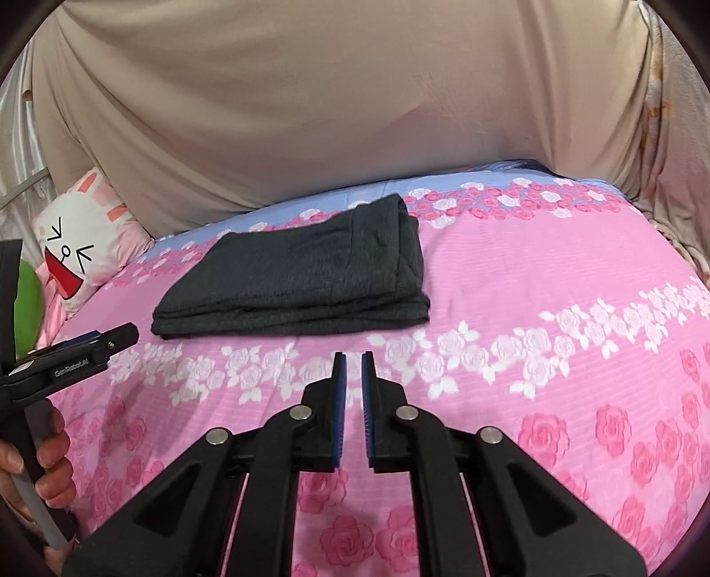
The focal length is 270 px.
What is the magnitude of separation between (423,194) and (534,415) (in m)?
0.380

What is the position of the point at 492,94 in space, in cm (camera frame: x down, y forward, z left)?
(-32.5, 32.4, -23.2)

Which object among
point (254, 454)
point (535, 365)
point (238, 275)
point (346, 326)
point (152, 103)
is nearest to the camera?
point (254, 454)

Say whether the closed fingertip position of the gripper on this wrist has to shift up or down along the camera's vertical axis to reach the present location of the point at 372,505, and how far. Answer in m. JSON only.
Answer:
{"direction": "down", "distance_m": 0.086}

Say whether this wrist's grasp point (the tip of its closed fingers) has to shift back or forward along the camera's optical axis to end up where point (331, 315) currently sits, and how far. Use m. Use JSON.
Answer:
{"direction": "forward", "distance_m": 0.102}

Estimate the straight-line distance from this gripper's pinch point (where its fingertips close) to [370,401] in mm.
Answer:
44

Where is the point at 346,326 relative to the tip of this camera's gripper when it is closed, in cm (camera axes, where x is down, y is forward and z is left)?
(-0.7, 10.1, 0.6)

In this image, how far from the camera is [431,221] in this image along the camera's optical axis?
35.6 centimetres

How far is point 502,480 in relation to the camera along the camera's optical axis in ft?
0.155

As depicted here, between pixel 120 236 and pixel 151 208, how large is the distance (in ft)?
0.421

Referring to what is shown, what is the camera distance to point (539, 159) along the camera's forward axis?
0.404 m

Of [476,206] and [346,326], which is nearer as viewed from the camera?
[346,326]

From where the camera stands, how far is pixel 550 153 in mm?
372

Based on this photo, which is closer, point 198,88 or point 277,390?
point 277,390

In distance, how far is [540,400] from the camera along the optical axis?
0.469 ft

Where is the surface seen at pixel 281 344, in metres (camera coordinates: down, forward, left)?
(0.048, 0.242, 0.064)

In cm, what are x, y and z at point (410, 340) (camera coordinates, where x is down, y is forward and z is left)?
(3.9, 21.2, -4.6)

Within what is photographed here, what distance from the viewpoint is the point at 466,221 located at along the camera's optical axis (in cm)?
33.8

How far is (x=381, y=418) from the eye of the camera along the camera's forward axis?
7.7 cm

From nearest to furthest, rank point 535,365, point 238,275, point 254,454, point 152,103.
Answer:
point 254,454
point 535,365
point 238,275
point 152,103

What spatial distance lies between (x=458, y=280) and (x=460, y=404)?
0.130 meters

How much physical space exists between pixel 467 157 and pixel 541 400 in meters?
0.461

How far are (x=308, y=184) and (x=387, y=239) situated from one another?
0.326 metres

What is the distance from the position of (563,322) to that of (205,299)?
0.346 m

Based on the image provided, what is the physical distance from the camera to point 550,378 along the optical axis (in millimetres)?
152

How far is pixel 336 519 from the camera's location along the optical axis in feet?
0.388

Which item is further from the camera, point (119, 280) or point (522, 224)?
point (119, 280)
